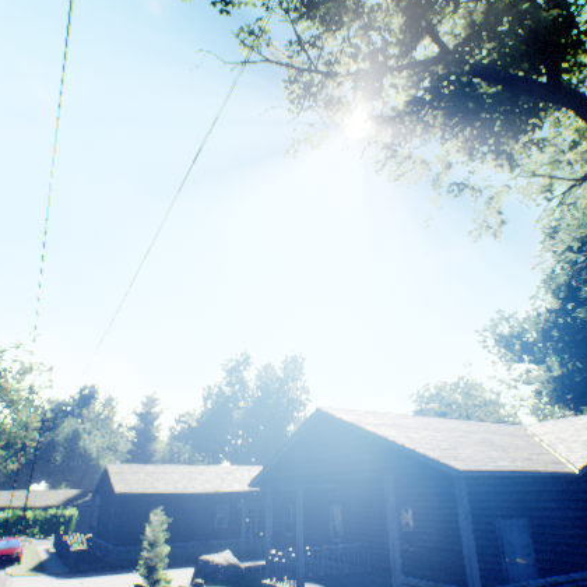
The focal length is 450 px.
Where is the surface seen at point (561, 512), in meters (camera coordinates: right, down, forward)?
(7.80, 6.40, 12.56)

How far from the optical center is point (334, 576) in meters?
17.6

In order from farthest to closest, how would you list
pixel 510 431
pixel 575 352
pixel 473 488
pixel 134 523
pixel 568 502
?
pixel 134 523
pixel 575 352
pixel 510 431
pixel 473 488
pixel 568 502

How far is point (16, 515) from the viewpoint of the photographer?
5406 cm

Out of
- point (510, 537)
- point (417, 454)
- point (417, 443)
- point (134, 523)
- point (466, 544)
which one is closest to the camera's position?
point (466, 544)

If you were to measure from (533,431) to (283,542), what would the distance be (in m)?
15.8

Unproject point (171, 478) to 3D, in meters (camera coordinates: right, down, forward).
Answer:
(-9.58, 14.72, 35.06)

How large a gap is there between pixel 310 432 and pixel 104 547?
2785cm

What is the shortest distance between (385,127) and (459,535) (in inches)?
548

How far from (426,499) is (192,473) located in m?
25.5

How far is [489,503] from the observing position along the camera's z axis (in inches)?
575

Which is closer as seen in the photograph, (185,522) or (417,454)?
(417,454)

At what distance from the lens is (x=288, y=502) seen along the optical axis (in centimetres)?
2586

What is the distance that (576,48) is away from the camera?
10.1 metres

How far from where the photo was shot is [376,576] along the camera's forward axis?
56.9 feet

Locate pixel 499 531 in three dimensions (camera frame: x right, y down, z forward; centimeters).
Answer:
(675, 782, 1413)

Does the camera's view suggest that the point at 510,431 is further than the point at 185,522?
No

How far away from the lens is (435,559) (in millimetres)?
15197

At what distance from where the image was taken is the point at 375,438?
1209 centimetres

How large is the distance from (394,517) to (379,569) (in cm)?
881

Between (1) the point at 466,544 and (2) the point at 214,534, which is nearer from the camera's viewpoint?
(1) the point at 466,544

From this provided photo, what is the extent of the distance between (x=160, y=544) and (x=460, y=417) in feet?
213

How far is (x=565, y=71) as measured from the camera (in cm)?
1024
